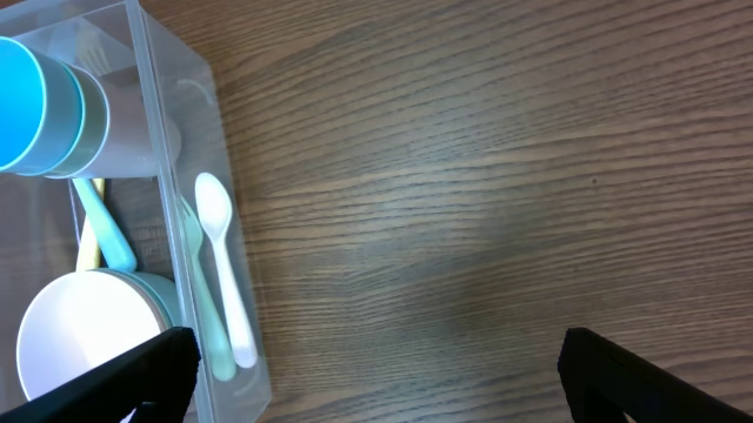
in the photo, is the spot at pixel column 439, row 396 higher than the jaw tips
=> no
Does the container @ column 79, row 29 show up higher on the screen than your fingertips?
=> yes
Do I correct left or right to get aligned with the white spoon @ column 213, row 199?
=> left
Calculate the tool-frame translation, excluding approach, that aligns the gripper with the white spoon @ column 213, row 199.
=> 12.2 cm to the left and 4.1 cm down
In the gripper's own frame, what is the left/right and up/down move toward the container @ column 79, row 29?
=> 20.6 cm to the left and 7.6 cm up
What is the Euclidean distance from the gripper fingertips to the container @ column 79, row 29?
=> ~31.0 cm
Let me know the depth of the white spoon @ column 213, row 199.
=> ~28.9 cm
